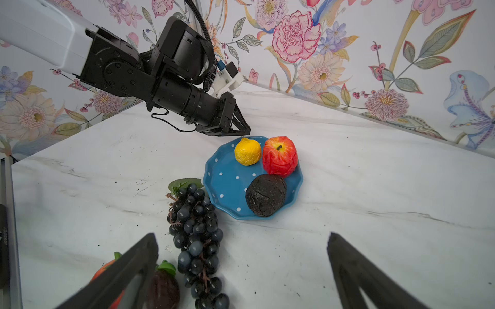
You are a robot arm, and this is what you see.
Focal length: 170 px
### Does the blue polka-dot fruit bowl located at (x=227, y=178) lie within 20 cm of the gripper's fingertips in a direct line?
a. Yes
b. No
b. No

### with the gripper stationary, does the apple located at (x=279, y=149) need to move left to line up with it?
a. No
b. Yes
b. Yes

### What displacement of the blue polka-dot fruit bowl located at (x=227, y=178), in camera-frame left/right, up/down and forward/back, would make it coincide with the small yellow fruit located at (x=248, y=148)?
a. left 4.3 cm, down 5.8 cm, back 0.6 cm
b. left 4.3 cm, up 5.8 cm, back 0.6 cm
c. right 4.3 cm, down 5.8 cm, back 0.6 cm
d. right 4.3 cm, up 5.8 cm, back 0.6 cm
d. right 4.3 cm, up 5.8 cm, back 0.6 cm

